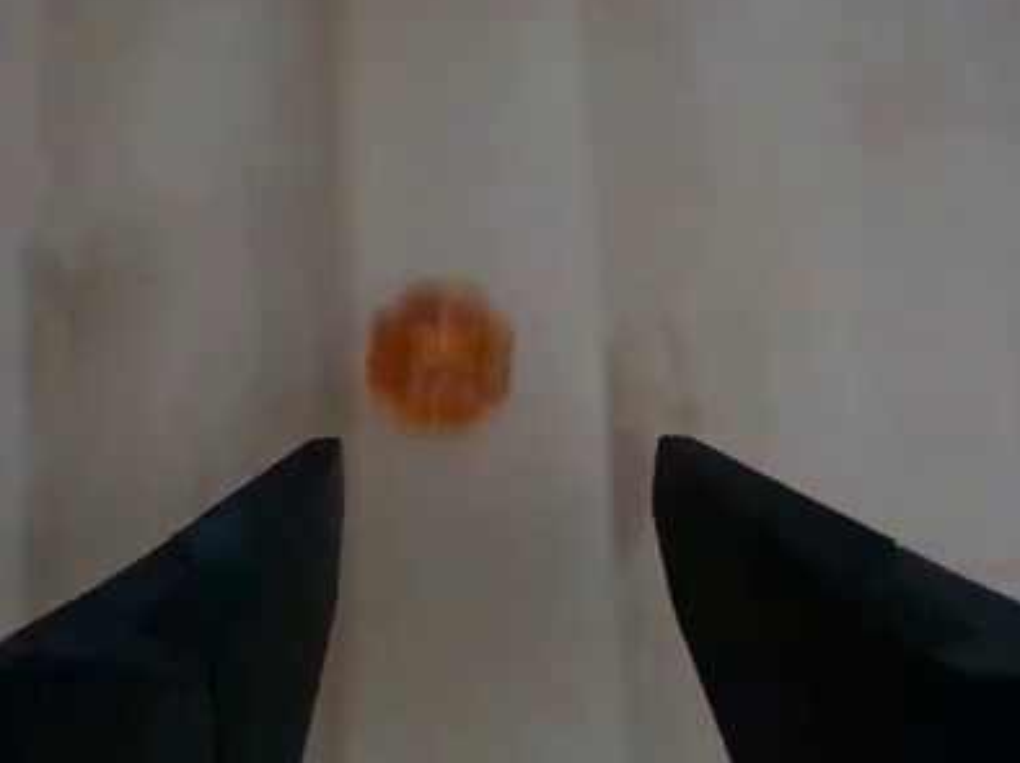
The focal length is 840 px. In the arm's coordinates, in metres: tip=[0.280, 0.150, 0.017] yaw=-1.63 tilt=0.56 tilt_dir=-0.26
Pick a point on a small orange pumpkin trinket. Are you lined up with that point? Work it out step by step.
Small orange pumpkin trinket: pixel (438, 350)
Going straight down, the gripper lands at: (462, 468)
Offset right in the picture: about -0.004 m
Offset up in the picture: about 0.019 m
Picture right, in the arm's axes = (cos(yaw), sin(yaw)) = (cos(-1.63), sin(-1.63)) = (-0.059, -0.998)
Picture up, in the arm's axes = (-sin(yaw), cos(yaw)) = (0.998, -0.059)
Move = offset right * picture right + offset up * picture up = -0.004 * (-0.059, -0.998) + 0.019 * (0.998, -0.059) = (0.019, 0.003) m
Target = tip + move = (0.280, 0.150) + (0.019, 0.003) = (0.299, 0.153) m
Distance to move = sqrt(0.019^2 + 0.003^2) = 0.019 m
Lined up (within 0.02 m)? 0.019 < 0.02, so yes
